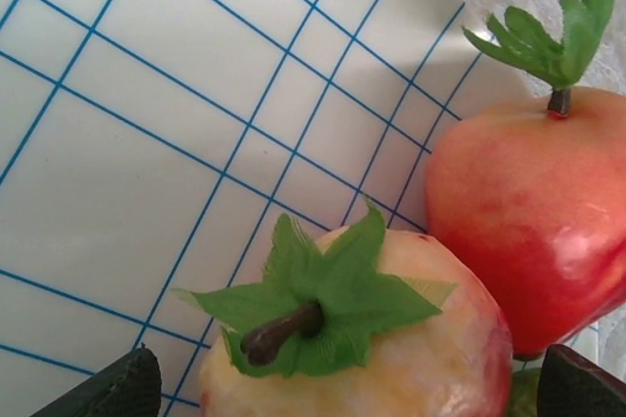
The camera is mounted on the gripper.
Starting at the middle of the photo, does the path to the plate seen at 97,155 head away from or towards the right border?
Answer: away from
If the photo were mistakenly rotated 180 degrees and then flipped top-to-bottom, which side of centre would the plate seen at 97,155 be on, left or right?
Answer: right
